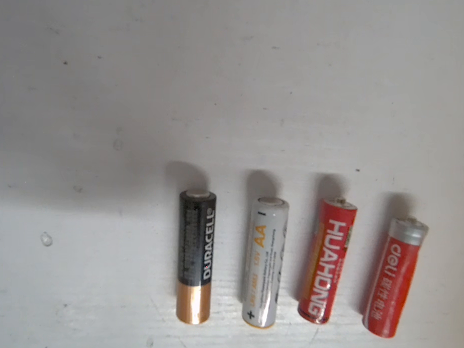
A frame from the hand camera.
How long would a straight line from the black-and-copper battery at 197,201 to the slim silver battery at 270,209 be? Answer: 2.7 cm.
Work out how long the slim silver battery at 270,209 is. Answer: 4.9 cm.
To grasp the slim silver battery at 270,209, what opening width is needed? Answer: 1.4 cm.
